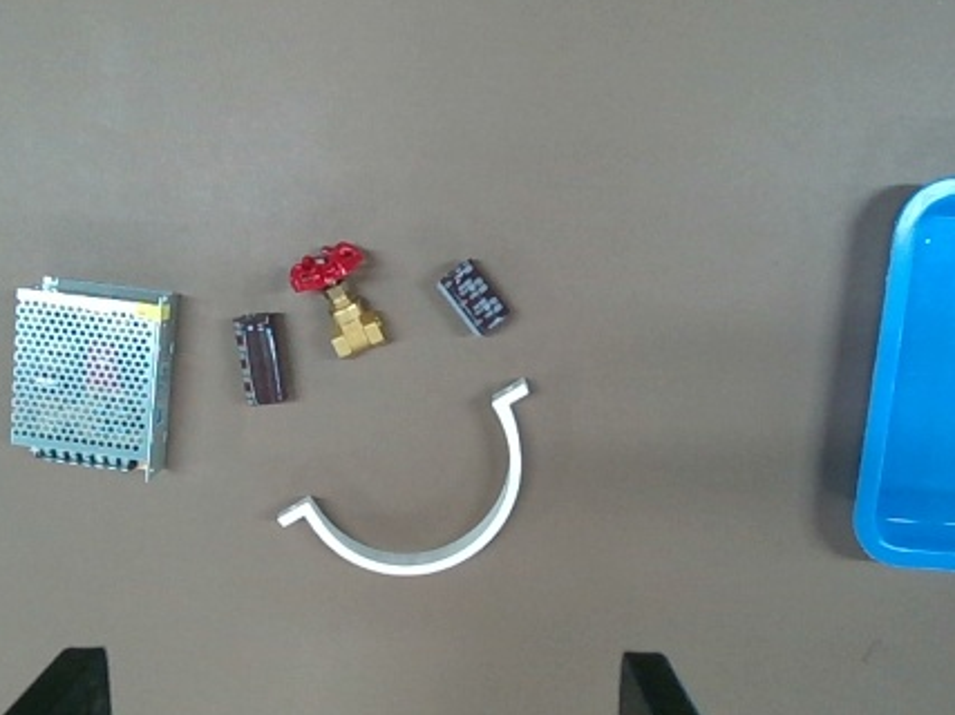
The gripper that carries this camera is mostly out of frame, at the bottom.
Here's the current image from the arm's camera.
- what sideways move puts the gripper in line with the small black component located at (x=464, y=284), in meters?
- 0.040m to the right
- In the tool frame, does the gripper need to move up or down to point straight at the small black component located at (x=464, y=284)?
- up
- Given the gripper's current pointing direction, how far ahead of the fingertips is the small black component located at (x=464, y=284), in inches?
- 17.0in
